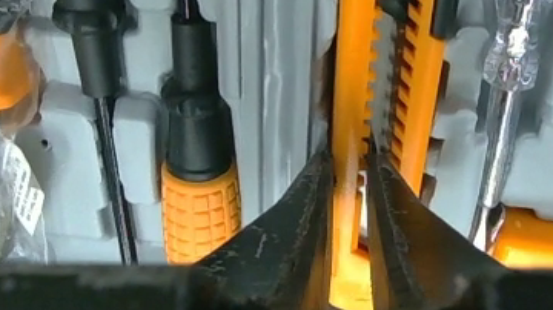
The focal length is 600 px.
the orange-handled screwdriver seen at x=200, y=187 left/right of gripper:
left
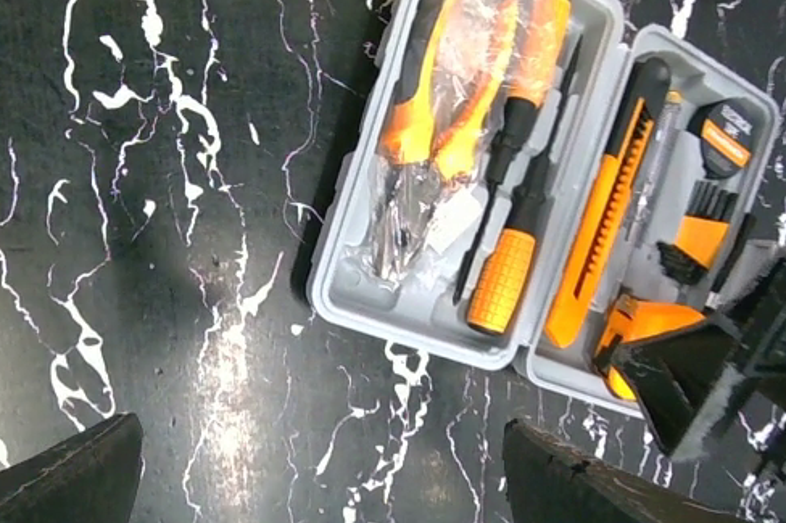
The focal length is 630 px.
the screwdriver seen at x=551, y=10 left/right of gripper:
right
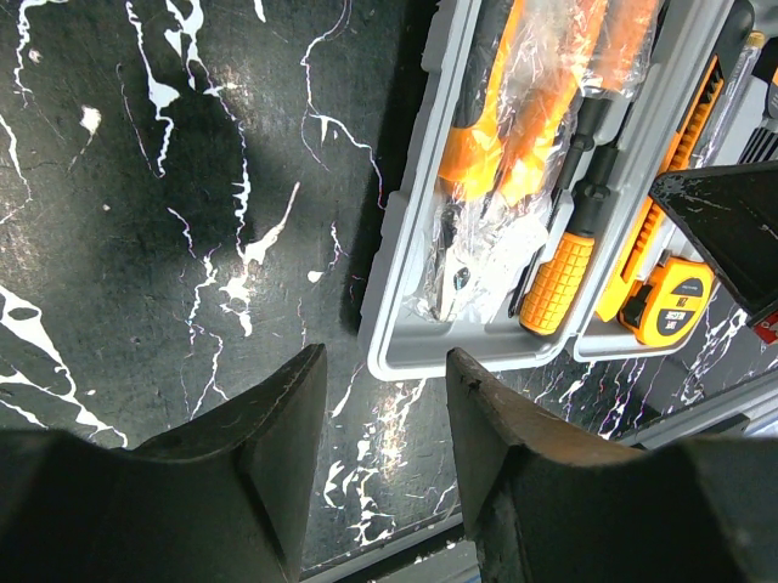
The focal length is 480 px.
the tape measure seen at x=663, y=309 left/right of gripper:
right
